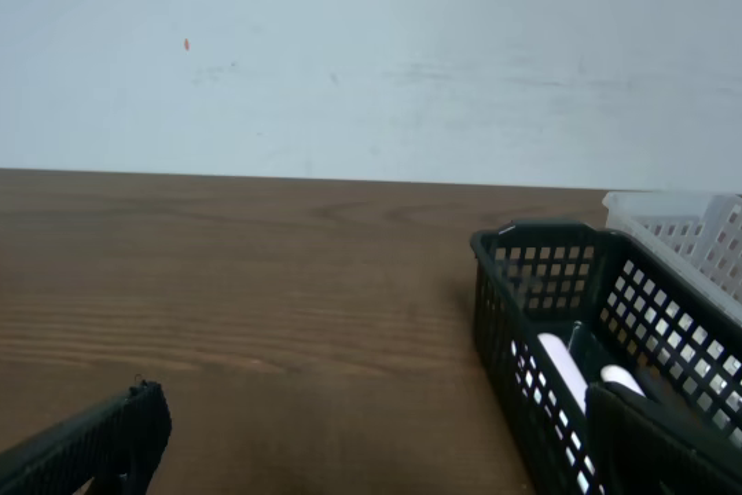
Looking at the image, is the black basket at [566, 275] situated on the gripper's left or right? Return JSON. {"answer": "right"}
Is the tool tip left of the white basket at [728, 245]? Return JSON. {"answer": true}
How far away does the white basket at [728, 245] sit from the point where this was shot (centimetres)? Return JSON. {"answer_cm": 38.5}
